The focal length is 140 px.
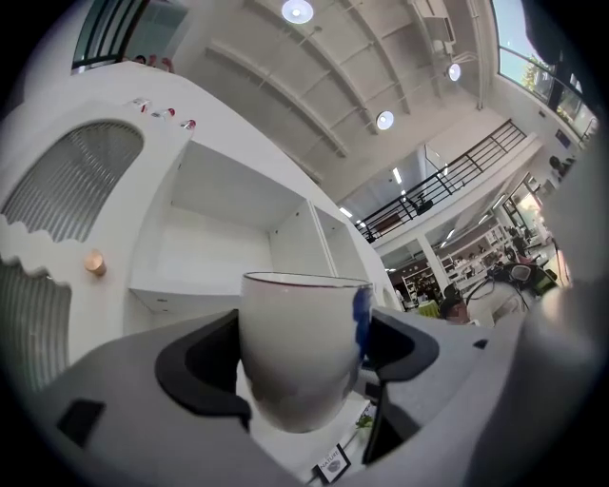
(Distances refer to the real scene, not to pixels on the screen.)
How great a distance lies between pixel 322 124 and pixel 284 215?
576.4 cm

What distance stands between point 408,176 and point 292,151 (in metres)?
5.33

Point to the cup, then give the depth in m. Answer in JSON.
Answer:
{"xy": [301, 341], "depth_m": 0.054}

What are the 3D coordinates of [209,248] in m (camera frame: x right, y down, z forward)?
(-0.298, 0.023, 0.408)

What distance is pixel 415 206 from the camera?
3.74 meters

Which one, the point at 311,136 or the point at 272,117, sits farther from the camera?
the point at 311,136

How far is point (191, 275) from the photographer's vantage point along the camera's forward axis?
0.33 meters

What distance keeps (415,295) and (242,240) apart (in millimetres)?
8262

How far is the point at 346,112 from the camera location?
13.415 ft

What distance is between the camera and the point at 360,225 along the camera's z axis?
522.2 cm

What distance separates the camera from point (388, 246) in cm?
393.8

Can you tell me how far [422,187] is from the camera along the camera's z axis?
4.01m

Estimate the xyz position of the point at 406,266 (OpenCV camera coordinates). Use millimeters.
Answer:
(5215, 1288, 6390)

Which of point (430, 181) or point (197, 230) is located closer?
point (197, 230)

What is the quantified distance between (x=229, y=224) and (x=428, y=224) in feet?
15.32

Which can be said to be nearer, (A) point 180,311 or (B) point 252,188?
(A) point 180,311

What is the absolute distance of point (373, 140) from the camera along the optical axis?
16.072 ft

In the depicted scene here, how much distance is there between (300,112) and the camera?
13.094 ft
